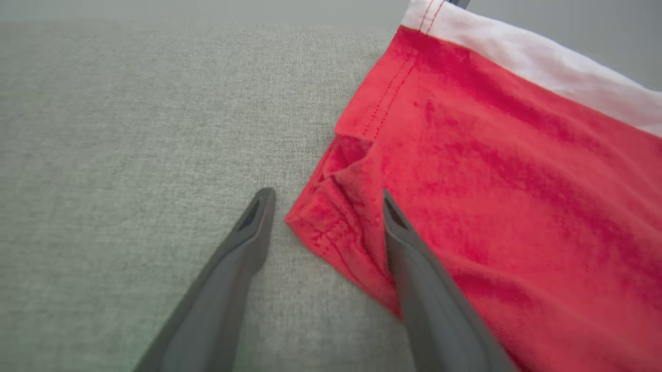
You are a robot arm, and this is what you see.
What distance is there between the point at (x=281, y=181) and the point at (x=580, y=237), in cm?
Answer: 12.4 cm.
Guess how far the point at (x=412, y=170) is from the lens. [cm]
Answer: 11.1 cm.
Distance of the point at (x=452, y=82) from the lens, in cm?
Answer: 14.5 cm.
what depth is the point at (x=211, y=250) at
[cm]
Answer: 8.6 cm.
